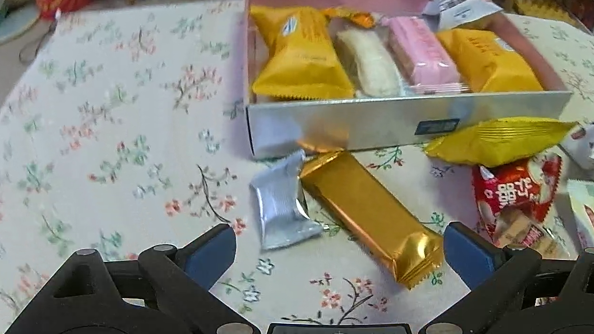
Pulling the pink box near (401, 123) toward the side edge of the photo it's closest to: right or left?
right
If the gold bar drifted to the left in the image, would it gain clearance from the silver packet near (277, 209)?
no
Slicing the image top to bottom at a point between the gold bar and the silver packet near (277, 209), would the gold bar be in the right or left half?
right
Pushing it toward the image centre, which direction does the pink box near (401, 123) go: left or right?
left
